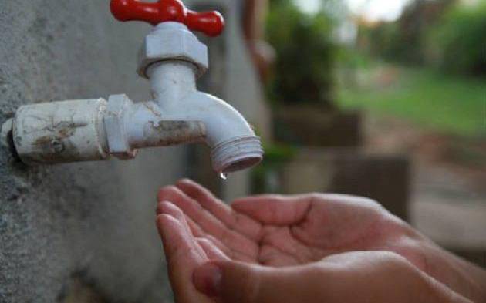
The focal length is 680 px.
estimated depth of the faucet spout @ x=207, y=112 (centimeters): 32.6
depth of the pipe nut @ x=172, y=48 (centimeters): 32.3
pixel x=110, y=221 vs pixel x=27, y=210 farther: pixel x=110, y=221
